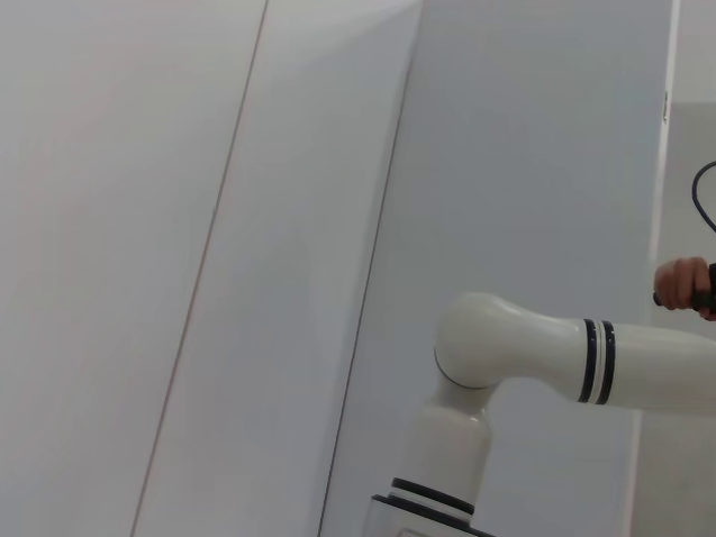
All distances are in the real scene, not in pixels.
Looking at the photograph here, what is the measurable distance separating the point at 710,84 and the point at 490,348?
173.8 cm

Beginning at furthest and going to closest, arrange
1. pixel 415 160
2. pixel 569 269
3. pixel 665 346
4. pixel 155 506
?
pixel 415 160 > pixel 569 269 > pixel 155 506 > pixel 665 346

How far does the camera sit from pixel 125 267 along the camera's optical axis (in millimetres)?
586

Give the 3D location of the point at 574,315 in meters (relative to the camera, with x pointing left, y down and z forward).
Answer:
(-0.287, 0.062, 0.913)

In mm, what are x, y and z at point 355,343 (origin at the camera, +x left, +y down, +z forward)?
(3, 112, 1022)

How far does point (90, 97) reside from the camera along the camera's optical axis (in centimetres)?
54.0

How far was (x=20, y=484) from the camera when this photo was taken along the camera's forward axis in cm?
50.6

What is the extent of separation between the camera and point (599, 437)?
863 millimetres

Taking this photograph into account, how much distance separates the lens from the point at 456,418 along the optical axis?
0.60 m

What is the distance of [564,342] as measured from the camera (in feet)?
1.89

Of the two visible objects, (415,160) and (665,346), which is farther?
(415,160)

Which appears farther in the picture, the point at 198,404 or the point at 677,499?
the point at 677,499

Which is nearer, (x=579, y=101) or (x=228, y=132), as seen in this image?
(x=228, y=132)

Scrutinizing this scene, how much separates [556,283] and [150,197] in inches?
22.18

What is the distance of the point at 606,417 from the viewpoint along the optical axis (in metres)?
0.87

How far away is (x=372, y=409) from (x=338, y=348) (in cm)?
10.0

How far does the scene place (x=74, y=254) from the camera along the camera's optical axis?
53.6cm

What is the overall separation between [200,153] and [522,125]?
53.5 cm

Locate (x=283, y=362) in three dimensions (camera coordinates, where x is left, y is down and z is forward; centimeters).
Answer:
(9.1, 11.6, 84.1)

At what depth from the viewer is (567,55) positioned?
1.02 m

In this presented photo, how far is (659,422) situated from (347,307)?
1.04 metres

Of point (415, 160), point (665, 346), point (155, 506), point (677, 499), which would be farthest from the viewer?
point (677, 499)

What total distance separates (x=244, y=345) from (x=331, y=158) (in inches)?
11.56
